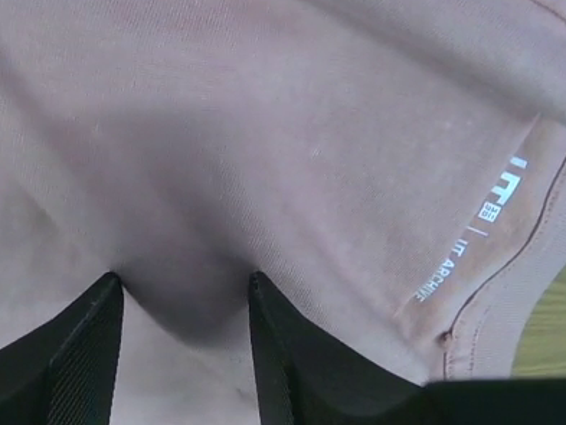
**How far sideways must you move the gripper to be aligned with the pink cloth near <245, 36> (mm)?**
It's 16 mm right.

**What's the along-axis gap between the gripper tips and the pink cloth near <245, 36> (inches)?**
Roughly 1.7 in.

